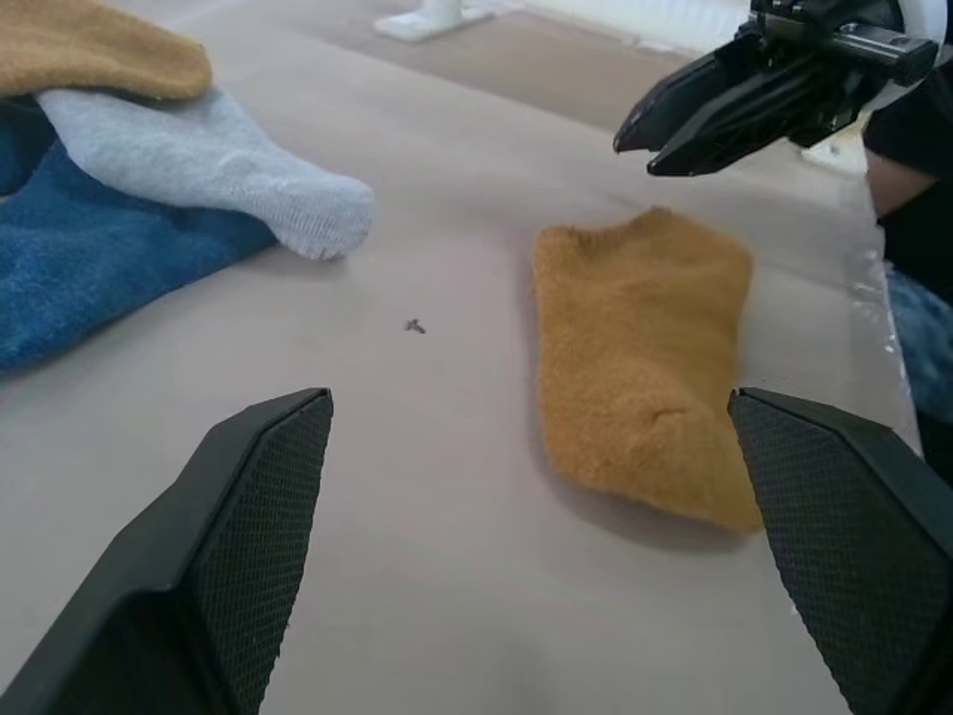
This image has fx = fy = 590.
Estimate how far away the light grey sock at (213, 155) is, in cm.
22.9
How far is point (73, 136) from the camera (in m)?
0.213
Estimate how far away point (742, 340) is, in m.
0.233
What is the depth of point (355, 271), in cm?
22.8
